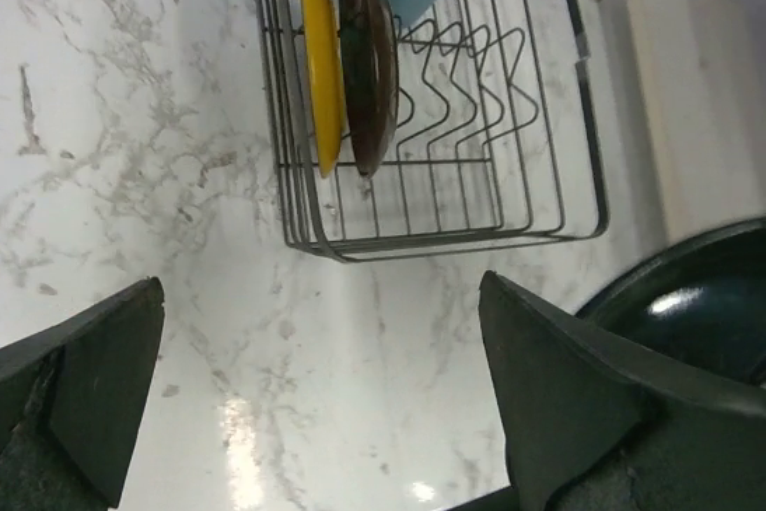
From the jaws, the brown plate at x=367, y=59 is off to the right as seen in the photo.
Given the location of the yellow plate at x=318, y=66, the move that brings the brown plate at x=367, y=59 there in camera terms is 2.9 cm left, 1.2 cm down and 2.6 cm back.
